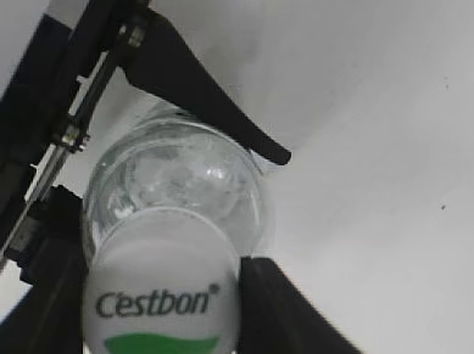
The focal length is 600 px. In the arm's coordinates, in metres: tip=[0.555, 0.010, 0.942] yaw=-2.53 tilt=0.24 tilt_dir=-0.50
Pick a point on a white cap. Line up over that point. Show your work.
White cap: pixel (162, 319)
Spot straight below the gripper: (163, 303)
Gap right in the image ≈ 0.002 m
Gap up in the image ≈ 0.002 m
Image right, in the arm's axes = (cos(yaw), sin(yaw)) = (cos(-2.53), sin(-2.53)) = (-0.819, -0.574)
Image up, in the arm's axes = (-sin(yaw), cos(yaw)) = (0.574, -0.819)
Move = gap right × image right + gap up × image up = 0.002 × (-0.819, -0.574) + 0.002 × (0.574, -0.819) = (0.000, -0.003) m
Target = tip + move = (0.555, 0.010) + (0.000, -0.003) = (0.555, 0.007) m
Distance to move = √(0.000² + (-0.003)²) = 0.003 m
Lined up already (within 0.02 m)? 0.003 < 0.02, so yes
